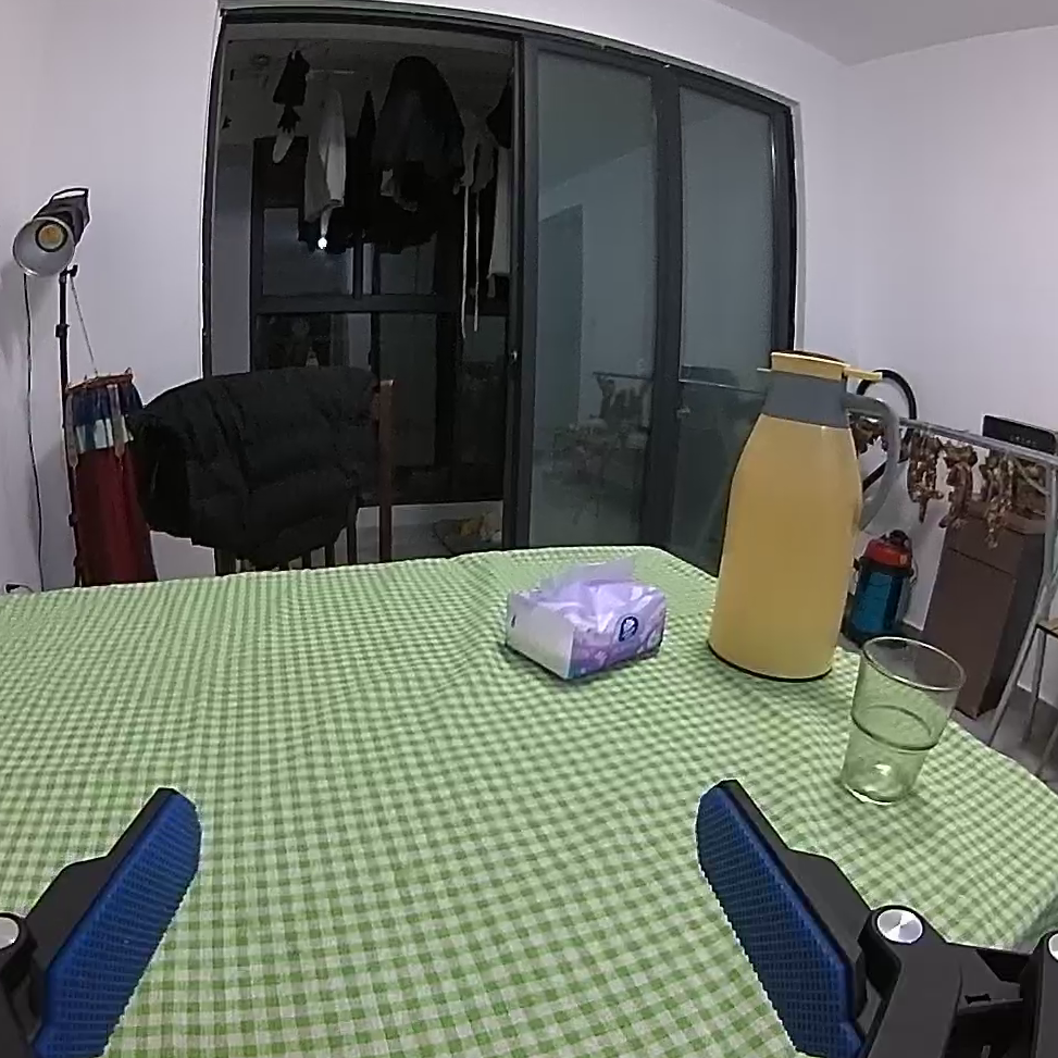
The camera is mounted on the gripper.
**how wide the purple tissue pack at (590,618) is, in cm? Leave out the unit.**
9.8

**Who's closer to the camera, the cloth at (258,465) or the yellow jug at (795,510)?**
yellow jug

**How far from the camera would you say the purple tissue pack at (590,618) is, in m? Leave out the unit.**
0.577

